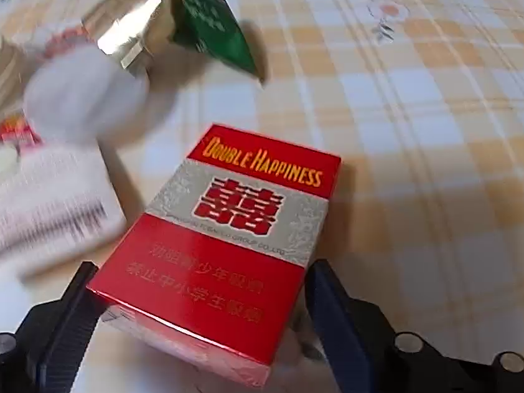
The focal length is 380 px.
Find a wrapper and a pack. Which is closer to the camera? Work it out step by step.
Wrapper: pixel (179, 29), depth ≈ 18.3 cm
Pack: pixel (233, 246), depth ≈ 10.8 cm
Depths: 10.8 < 18.3
Closer: pack
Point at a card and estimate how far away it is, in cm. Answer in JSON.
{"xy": [56, 210], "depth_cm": 15.5}
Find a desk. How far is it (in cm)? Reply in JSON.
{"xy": [453, 98], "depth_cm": 17.9}
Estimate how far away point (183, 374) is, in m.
0.127
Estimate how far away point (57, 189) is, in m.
0.163
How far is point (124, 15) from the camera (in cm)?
17.9
